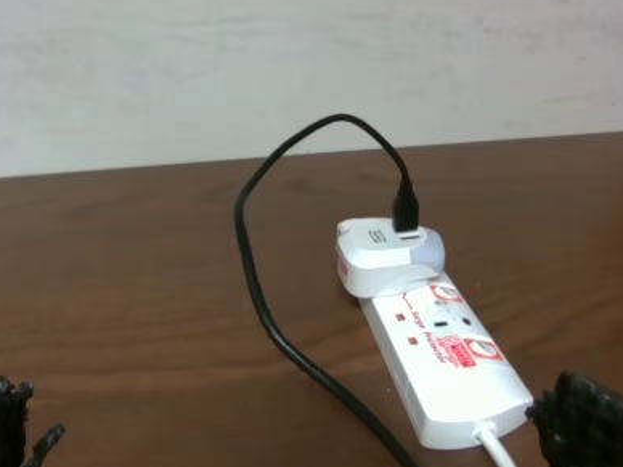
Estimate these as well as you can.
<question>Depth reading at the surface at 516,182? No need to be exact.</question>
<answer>From the lens, the surface at 516,182 is about 22 in away.</answer>
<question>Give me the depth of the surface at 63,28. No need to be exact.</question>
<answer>The picture puts the surface at 63,28 at a depth of 20 in.</answer>
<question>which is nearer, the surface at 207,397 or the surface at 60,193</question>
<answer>Between the surface at 207,397 and the surface at 60,193, the one closer to the camera is the surface at 207,397.</answer>
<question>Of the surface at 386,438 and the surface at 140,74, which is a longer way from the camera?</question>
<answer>Of the surface at 386,438 and the surface at 140,74, the more distant from the viewpoint is the surface at 140,74.</answer>
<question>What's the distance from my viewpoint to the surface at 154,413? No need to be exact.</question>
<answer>In this image, the depth of the surface at 154,413 is roughly 12 in.</answer>
